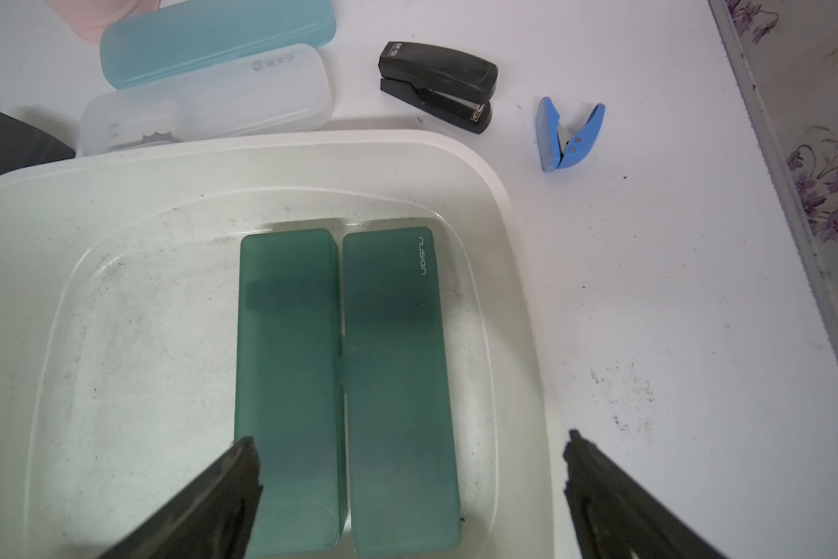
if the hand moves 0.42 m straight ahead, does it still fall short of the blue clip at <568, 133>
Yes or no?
no
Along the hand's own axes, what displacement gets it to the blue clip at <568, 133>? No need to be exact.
Using the gripper's own axes, the move from the fingertips to the blue clip at <568, 133> is 0.13 m to the right, 0.07 m up and 0.22 m forward.
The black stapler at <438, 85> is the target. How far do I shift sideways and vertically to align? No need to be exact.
That's 0.03 m to the right and 0.10 m up.
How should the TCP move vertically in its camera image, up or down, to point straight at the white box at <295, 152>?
Shift up, then it points at the white box at <295, 152>.
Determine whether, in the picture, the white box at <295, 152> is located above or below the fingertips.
In the picture, the white box at <295, 152> is above the fingertips.
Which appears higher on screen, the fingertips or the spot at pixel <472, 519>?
The fingertips are higher in the picture.
